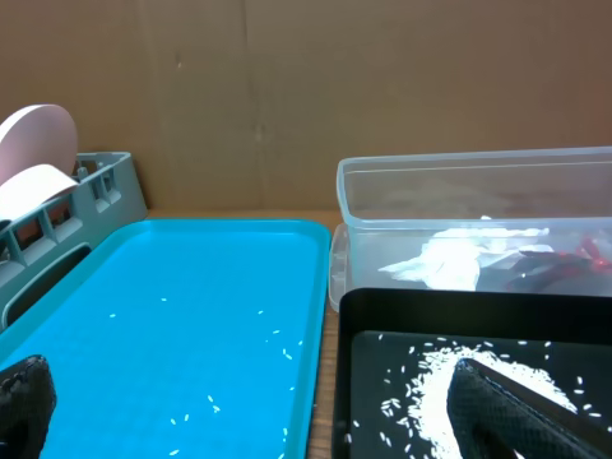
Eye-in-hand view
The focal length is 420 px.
**Estimate how much forward motion is left before the fingertips draw even with the black tray located at 599,330. [m] Return JSON.**
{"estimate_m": 0.189}

**Is the black tray located at 599,330 further left than the gripper is? Return JSON.**
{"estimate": false}

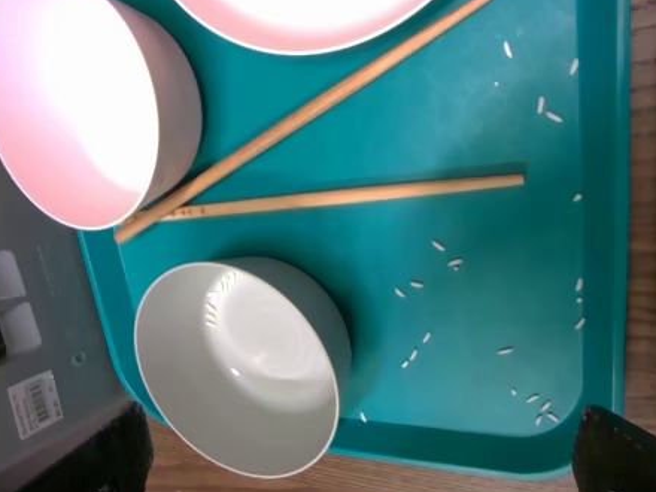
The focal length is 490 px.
**Estimate how much forward motion is left before the fingertips draw even with the chopstick located at 315,108. [m] Return JSON.**
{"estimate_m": 0.164}

**Is the teal tray located at 434,125 further left than the gripper is? Return JSON.**
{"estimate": false}

